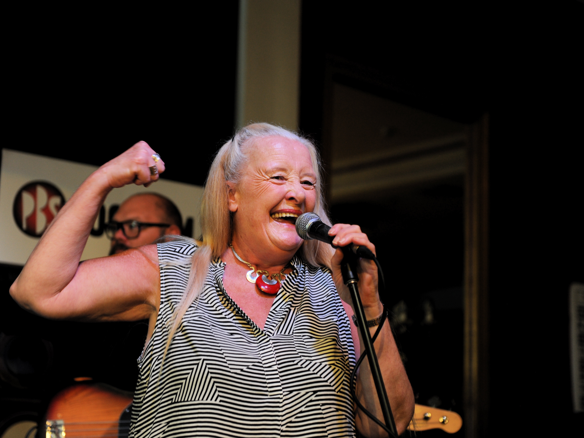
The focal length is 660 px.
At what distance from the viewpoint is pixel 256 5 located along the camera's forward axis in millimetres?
3134

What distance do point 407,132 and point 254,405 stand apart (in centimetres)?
527

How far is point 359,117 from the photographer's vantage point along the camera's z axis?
6.06 metres

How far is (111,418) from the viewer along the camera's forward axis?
2239mm

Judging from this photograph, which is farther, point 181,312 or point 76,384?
point 76,384

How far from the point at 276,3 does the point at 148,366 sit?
6.98 ft

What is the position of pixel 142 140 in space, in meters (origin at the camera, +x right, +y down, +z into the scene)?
(-0.61, -0.32, 2.68)

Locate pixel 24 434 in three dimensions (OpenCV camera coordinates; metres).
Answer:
(-0.91, 0.73, 2.22)

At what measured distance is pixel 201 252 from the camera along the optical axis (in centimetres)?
176

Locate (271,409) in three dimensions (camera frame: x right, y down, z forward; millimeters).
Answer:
(-46, 439, 1515)

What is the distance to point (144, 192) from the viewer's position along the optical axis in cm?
260

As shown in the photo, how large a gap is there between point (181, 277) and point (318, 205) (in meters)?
0.47

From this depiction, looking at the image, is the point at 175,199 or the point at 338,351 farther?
the point at 175,199

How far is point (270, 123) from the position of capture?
2943 millimetres

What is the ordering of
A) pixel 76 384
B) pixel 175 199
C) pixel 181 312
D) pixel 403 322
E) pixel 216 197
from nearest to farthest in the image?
1. pixel 181 312
2. pixel 216 197
3. pixel 76 384
4. pixel 175 199
5. pixel 403 322

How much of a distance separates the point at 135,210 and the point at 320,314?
3.60 feet

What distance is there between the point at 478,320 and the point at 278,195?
2.44 metres

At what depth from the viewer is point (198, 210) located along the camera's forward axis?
2.74m

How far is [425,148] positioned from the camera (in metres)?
6.79

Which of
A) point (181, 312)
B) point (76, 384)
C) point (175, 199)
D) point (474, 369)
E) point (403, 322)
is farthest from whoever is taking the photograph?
point (403, 322)

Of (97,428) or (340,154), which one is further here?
(340,154)

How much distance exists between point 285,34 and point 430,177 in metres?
4.18

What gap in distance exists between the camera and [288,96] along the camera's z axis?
311 cm
